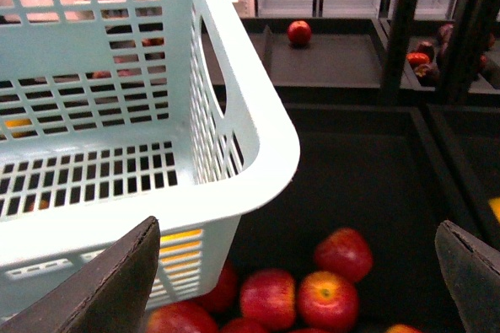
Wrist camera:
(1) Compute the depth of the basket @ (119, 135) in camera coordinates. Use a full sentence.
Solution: Relative to the camera, the basket sits at a depth of 37.5 centimeters.
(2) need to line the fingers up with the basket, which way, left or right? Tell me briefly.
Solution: Measured against the claw, the basket lies left.
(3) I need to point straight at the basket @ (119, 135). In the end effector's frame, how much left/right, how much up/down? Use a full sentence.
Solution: The gripper should go 17.8 centimeters to the left and 9.8 centimeters down.
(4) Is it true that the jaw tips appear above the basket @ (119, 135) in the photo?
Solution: No.
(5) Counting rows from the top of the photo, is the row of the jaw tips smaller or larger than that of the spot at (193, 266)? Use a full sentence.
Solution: The row number is smaller for the jaw tips.
